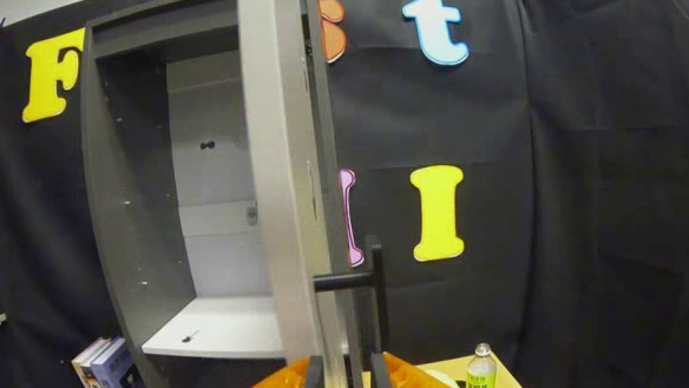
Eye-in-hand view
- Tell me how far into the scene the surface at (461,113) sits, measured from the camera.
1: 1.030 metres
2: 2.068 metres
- 1
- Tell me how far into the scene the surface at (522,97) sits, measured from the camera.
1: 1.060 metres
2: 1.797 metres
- 1
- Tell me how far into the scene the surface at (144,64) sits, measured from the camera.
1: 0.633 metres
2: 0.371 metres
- 1
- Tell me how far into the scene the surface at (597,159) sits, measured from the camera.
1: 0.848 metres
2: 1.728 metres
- 1
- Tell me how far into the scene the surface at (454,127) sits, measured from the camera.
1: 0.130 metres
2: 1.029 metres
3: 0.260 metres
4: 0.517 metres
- 2
